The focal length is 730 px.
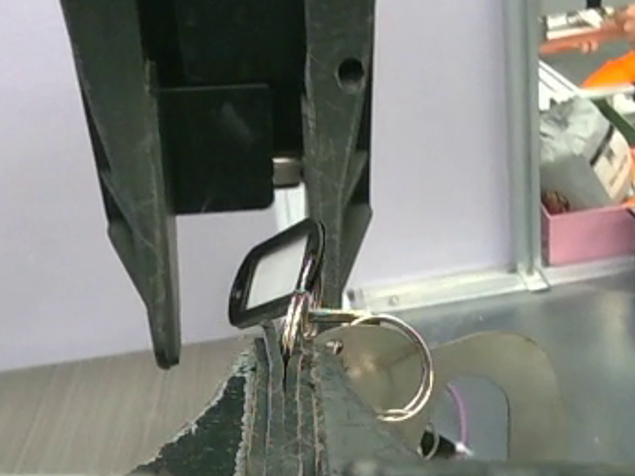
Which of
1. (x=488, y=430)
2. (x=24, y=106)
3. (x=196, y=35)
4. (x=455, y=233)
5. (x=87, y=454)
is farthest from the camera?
(x=455, y=233)

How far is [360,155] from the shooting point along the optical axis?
0.230 meters

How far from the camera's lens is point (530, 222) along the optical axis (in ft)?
2.830

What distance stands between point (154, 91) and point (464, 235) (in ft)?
2.334

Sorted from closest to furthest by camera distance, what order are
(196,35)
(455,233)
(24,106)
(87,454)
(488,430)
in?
(196,35) → (488,430) → (87,454) → (24,106) → (455,233)

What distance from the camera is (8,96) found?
2.542 feet

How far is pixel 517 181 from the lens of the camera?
842 mm

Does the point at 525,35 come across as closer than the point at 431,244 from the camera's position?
Yes

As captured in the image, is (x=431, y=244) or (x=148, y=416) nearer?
(x=148, y=416)

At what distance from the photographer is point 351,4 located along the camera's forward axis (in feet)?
0.678

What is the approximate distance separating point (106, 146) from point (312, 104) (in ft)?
0.194

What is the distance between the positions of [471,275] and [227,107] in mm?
697

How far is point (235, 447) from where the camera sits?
87 mm

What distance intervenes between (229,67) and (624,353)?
63.0cm

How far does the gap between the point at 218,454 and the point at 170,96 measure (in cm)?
16.5

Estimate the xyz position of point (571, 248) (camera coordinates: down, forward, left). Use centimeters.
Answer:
(1.3, 87.6, -30.5)

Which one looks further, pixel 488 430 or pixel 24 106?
pixel 24 106

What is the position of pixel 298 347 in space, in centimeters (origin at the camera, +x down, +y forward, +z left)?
(2.1, 13.6, 0.4)

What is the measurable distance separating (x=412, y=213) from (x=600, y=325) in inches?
9.62

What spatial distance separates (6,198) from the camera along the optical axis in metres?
0.825

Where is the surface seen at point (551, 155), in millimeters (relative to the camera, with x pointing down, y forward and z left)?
(-93, 836, -266)

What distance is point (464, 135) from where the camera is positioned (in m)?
0.826

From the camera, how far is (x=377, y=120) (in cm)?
81.2
